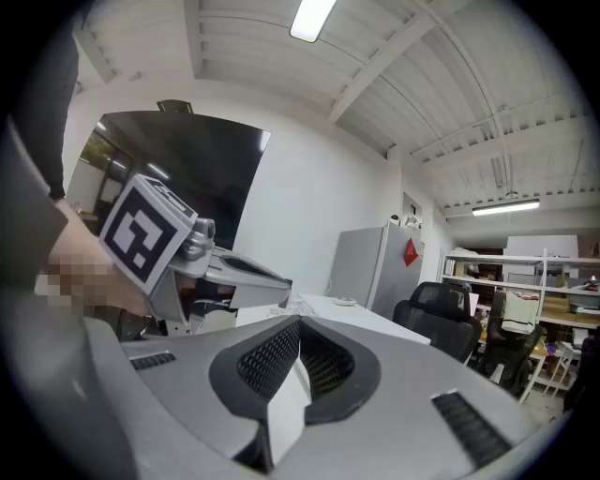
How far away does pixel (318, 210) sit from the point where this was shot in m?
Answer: 1.25
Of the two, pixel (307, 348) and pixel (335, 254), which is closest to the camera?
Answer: pixel (307, 348)
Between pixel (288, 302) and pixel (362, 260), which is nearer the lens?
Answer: pixel (362, 260)
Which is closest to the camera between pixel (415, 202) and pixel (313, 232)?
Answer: pixel (313, 232)
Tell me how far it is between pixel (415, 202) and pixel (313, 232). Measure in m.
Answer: 1.42
